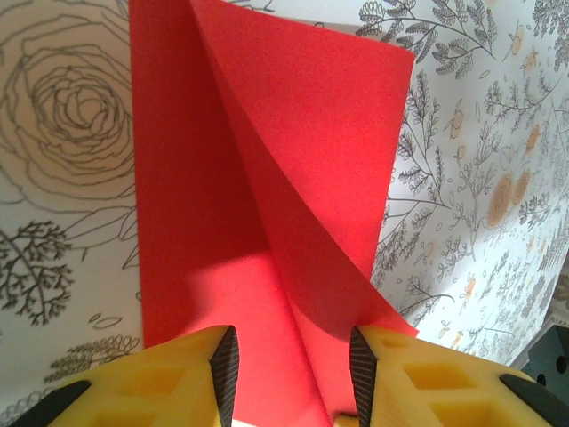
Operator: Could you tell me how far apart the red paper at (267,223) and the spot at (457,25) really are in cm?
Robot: 12
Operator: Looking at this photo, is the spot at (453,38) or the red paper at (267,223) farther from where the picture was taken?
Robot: spot at (453,38)
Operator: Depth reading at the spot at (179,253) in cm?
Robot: 9
